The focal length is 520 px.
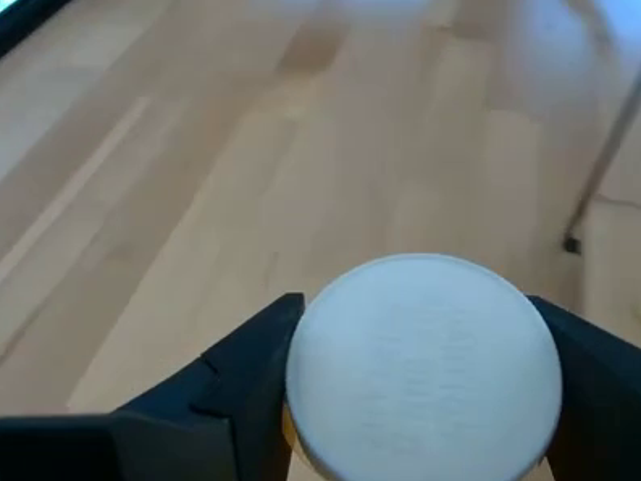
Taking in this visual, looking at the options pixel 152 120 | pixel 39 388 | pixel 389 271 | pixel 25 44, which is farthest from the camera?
pixel 25 44

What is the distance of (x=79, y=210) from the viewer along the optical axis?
378 mm

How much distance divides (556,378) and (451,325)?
0.019 m

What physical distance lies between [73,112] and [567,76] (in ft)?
1.409

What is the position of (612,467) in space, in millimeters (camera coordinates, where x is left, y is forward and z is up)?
(-42, 71, -33)

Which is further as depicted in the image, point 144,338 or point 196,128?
point 196,128

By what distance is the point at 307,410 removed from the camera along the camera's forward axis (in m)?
0.083

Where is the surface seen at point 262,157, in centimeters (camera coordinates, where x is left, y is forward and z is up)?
(4.3, 40.4, 6.3)

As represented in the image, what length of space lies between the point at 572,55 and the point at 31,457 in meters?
0.545

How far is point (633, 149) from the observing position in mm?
395

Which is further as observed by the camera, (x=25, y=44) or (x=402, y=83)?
(x=25, y=44)

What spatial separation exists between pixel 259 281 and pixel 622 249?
0.709 feet

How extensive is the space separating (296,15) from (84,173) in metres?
0.266

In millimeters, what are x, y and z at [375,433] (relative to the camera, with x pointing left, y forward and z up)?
(-9, 79, -29)

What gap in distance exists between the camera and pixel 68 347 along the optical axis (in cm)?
31.3

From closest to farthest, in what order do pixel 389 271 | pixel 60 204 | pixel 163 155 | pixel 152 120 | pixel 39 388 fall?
1. pixel 389 271
2. pixel 39 388
3. pixel 60 204
4. pixel 163 155
5. pixel 152 120

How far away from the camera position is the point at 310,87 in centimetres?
45.6

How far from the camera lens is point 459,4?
1.764ft

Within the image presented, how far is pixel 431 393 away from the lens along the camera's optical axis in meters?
0.082

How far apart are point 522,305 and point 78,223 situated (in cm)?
34.5

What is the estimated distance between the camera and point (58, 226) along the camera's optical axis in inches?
14.54

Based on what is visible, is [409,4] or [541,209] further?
[409,4]

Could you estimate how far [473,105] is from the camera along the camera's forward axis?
1.426 feet
